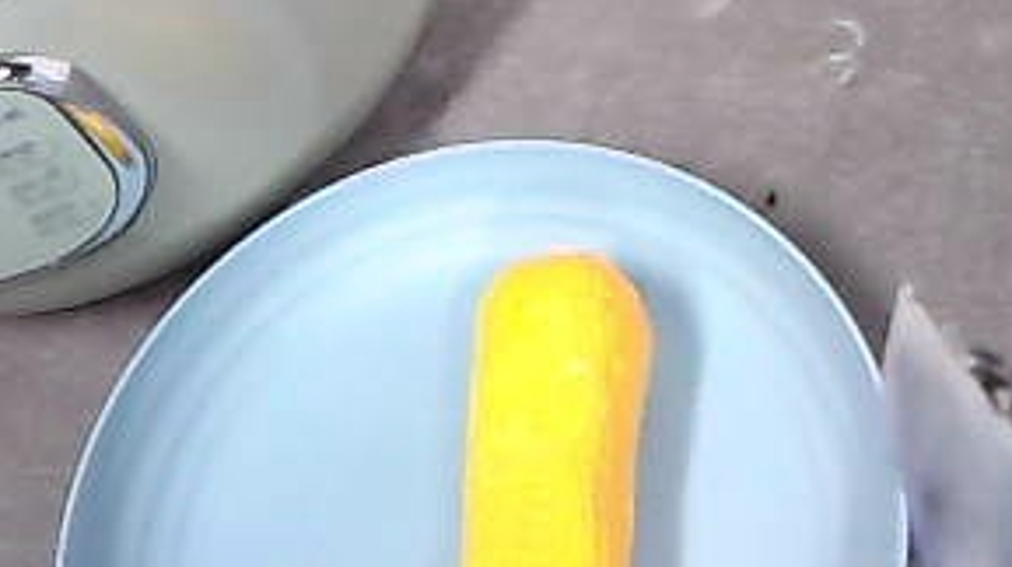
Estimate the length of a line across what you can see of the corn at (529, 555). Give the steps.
True span ≈ 3.7 cm
Edges: (459, 549), (630, 564)
Span in pixels = √((630 − 459)² + (564 − 549)²) = 172 px
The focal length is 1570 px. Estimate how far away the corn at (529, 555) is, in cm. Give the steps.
Depth = focal length × true span ÷ span in pixels = 1570 × 3.7 ÷ 172 = 33.8 cm
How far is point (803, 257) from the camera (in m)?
0.369
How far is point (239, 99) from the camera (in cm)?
41.1
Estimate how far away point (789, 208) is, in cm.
41.0
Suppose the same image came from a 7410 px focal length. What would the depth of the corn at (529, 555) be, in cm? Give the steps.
Depth = focal length × true span ÷ span in pixels = 7410 × 3.7 ÷ 172 = 159.4 cm
